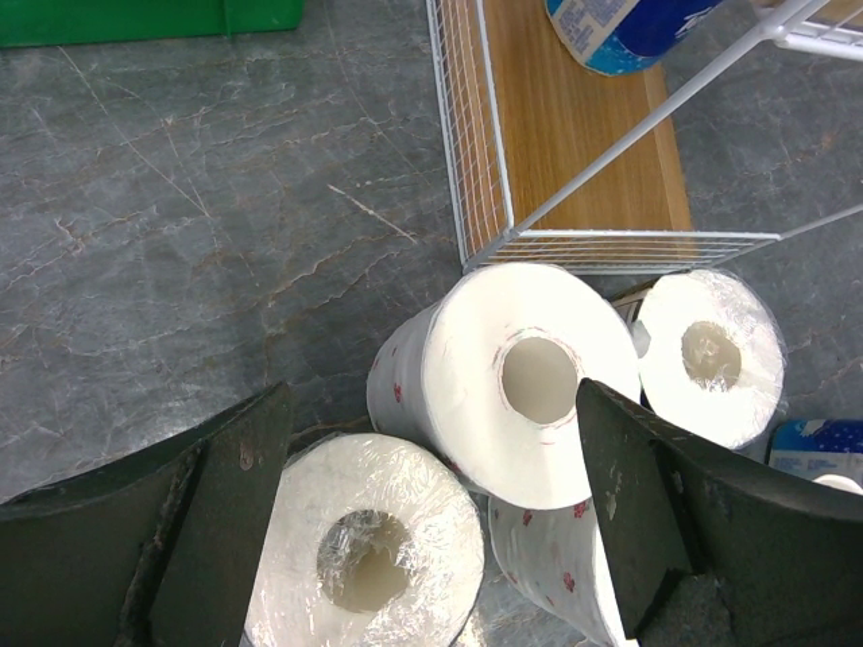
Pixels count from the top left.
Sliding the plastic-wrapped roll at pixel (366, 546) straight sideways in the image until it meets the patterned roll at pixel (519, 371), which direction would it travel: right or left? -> right
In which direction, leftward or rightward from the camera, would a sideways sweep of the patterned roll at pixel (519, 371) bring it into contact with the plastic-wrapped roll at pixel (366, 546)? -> leftward
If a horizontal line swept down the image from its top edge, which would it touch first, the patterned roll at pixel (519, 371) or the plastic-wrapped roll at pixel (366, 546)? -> the patterned roll
